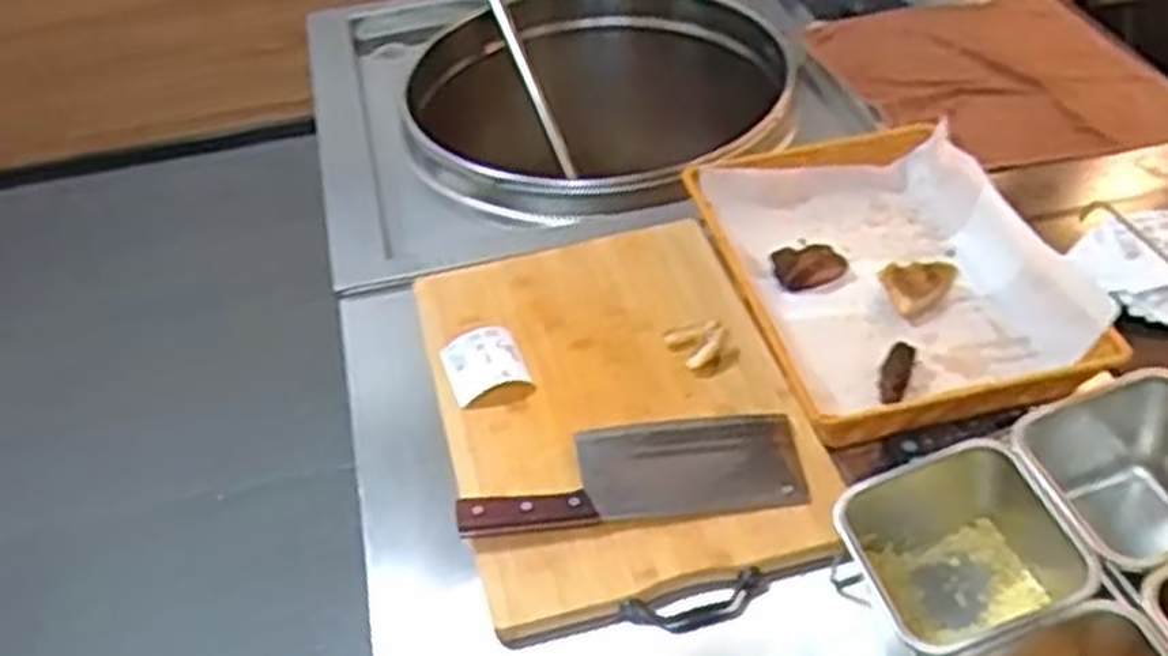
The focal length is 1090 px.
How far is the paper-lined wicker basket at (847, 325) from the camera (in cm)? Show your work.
Edge pixels: (684, 174), (1130, 356)
Actual span ≈ 43.5 cm
Span in pixels = √((1130 - 684)² + (356 - 174)²) = 482 px
Distance = focal length × actual span / span in pixels = 1090 × 43.5 / 482 = 98.4 cm
